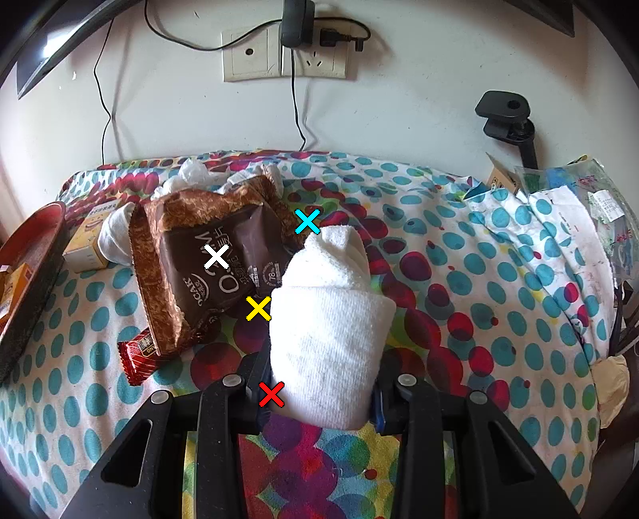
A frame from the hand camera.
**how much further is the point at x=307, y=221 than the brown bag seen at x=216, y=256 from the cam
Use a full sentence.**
Along the optical axis, the point at x=307, y=221 is offset behind the brown bag seen at x=216, y=256 by 8.3 centimetres.

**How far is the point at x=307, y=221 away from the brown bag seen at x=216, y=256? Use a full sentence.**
Between the point at x=307, y=221 and the brown bag seen at x=216, y=256, the distance is 10.3 centimetres.

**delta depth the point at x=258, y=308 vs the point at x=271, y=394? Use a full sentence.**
The difference in camera distance, the point at x=258, y=308 minus the point at x=271, y=394, is 7.7 centimetres.

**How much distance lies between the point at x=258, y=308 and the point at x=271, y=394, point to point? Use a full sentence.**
Going straight from the point at x=258, y=308 to the point at x=271, y=394 covers 8.3 centimetres.

